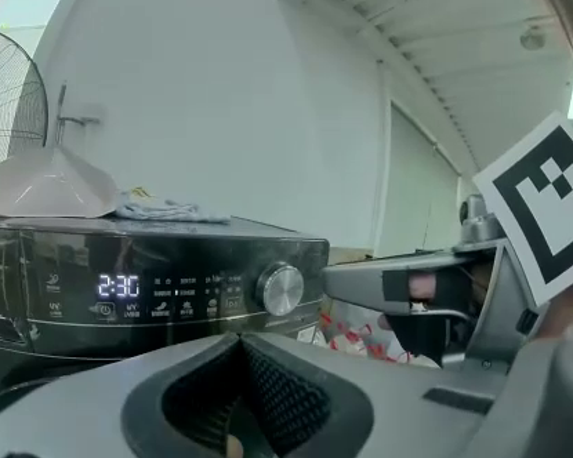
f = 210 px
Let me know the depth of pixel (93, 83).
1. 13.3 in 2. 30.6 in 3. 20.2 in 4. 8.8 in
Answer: 3.
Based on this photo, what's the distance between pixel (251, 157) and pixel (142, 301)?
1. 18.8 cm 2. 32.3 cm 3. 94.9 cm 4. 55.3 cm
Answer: 3.
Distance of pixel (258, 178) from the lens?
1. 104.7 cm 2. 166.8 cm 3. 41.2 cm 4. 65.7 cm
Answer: 1.
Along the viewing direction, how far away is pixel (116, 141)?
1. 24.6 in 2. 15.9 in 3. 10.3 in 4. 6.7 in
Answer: 1.
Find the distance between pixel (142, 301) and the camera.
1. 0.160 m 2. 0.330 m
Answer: 1.
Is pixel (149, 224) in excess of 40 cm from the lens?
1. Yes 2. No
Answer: 2.
